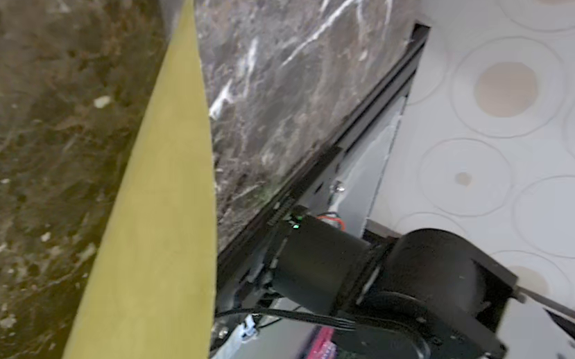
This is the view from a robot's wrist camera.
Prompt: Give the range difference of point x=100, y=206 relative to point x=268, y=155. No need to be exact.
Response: About -138 mm.

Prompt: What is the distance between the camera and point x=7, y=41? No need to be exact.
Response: About 117 mm.

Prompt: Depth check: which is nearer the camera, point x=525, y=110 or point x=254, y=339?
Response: Point x=254, y=339.

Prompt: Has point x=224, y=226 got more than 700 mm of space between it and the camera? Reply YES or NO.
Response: NO.

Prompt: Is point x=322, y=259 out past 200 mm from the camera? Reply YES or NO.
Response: YES.

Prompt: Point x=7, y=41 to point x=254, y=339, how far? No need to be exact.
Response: About 372 mm.

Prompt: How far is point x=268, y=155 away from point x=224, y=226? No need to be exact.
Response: About 53 mm.

